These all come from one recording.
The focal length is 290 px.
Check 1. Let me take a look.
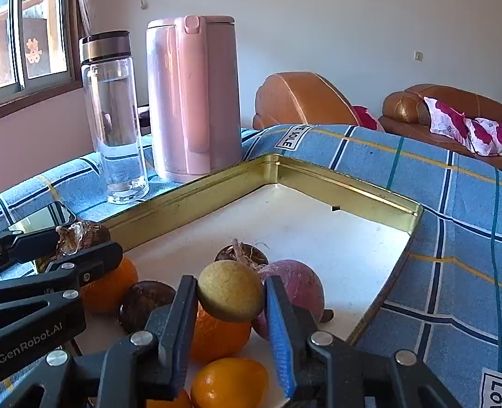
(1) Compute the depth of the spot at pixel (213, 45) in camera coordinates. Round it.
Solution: Around 30 centimeters.
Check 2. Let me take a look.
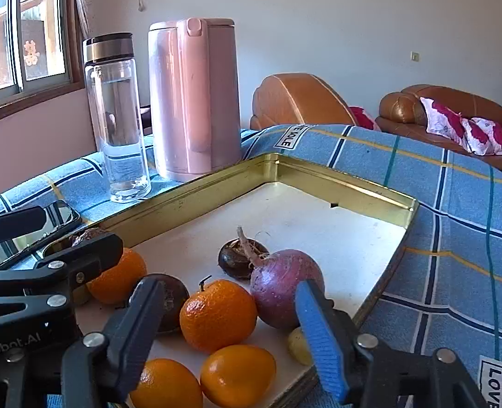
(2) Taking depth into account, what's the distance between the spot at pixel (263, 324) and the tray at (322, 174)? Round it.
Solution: Around 19 centimeters.
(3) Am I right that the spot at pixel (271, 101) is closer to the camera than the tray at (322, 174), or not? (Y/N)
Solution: N.
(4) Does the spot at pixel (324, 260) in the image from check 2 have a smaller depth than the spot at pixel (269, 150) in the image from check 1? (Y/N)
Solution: Y.
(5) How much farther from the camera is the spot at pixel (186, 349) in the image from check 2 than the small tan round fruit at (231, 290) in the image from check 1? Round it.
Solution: 6 centimeters.
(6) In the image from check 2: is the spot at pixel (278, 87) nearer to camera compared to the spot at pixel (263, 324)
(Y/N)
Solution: N.
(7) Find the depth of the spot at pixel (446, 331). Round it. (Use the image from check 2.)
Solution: Around 16 centimeters.
